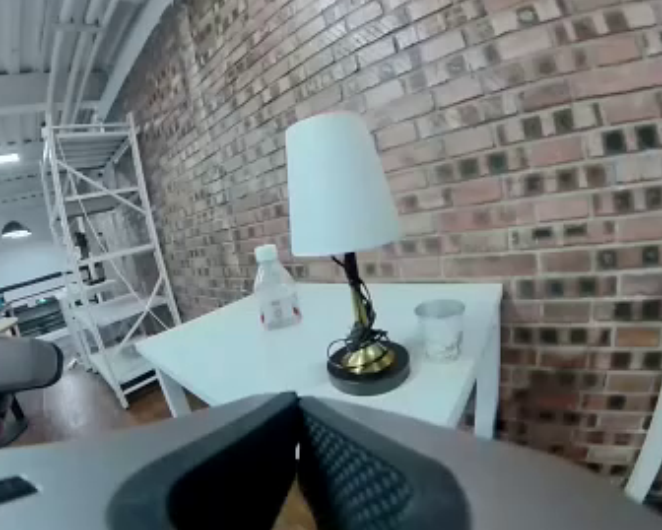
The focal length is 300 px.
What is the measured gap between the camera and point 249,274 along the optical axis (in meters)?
1.34

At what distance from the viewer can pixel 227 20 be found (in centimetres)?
97.8

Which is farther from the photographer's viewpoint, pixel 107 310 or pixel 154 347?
pixel 107 310

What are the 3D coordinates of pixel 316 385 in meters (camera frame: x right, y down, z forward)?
(-0.021, 0.192, 0.458)

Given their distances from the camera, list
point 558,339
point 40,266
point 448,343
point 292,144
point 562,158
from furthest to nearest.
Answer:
point 40,266 → point 558,339 → point 562,158 → point 448,343 → point 292,144

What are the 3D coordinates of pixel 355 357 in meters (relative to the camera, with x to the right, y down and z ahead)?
(0.039, 0.141, 0.447)

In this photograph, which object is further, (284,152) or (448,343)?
(284,152)

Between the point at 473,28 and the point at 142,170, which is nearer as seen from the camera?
the point at 473,28

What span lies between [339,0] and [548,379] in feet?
3.96

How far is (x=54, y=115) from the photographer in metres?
2.10

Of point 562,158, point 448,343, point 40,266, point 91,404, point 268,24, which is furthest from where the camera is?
point 40,266

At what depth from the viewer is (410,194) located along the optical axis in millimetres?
788

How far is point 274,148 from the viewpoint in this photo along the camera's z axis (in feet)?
3.39

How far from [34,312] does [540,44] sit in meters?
5.62

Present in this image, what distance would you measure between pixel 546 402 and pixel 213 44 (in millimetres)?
1793

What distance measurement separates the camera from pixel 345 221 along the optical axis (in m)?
0.35

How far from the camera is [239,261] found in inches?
53.79

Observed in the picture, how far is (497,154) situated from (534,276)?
29.9 centimetres

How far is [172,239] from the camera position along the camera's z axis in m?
1.80

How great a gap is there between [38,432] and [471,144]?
2849mm

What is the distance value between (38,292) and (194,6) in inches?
181.00

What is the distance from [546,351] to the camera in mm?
672

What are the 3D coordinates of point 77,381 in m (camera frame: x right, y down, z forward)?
(-2.311, 1.135, 2.098)
